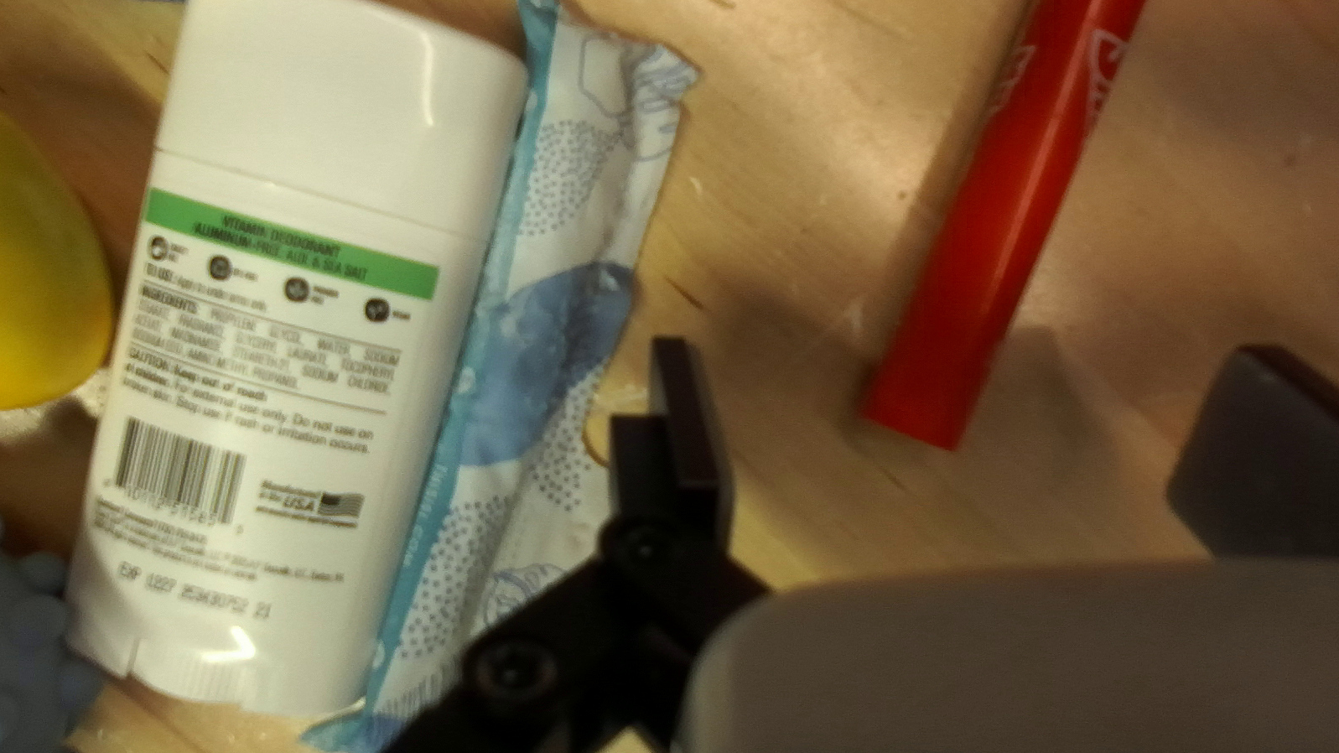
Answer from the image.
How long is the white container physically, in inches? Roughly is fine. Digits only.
4
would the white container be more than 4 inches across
nope
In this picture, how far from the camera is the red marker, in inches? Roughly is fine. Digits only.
6
